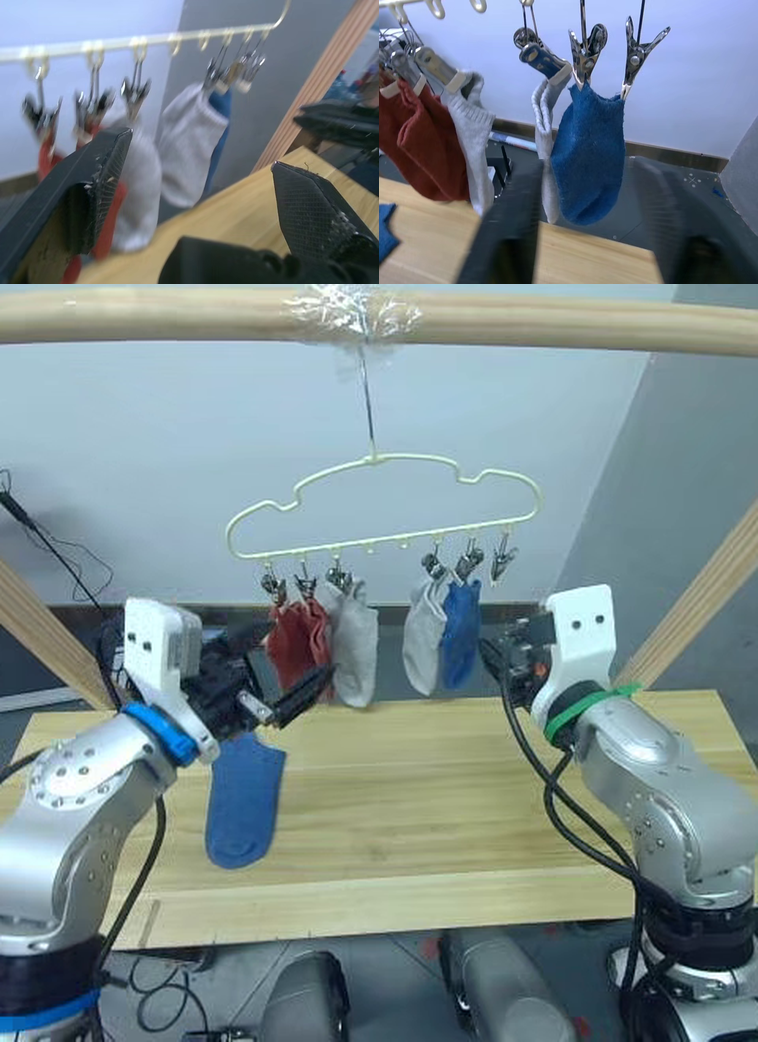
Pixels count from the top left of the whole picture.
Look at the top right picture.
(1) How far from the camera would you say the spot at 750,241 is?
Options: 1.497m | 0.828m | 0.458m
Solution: 0.828m
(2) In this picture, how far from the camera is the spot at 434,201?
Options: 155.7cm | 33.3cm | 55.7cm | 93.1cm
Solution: 33.3cm
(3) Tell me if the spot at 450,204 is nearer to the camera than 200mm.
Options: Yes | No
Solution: No
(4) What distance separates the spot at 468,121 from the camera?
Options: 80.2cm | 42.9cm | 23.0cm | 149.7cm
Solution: 23.0cm
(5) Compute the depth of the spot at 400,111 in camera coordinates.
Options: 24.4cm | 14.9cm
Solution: 24.4cm
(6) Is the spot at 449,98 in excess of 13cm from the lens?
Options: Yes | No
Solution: Yes
